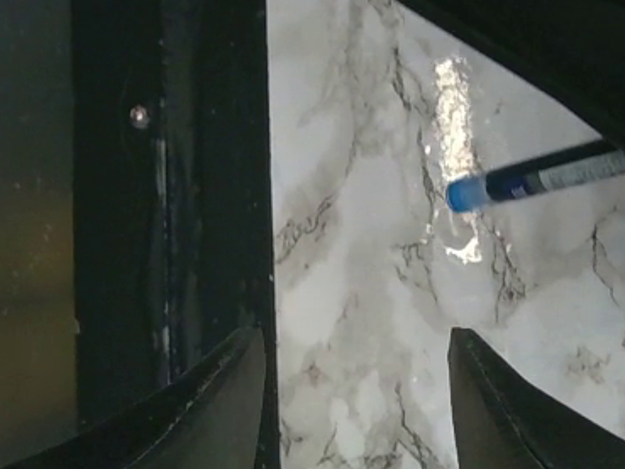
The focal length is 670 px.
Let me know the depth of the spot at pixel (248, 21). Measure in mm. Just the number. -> 338
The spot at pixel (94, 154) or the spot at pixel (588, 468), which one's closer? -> spot at pixel (588, 468)
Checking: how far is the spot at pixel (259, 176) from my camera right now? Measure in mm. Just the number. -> 329
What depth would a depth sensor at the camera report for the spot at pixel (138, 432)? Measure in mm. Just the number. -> 92
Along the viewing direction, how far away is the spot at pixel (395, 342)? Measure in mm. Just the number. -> 290
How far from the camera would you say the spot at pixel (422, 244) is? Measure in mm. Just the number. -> 287
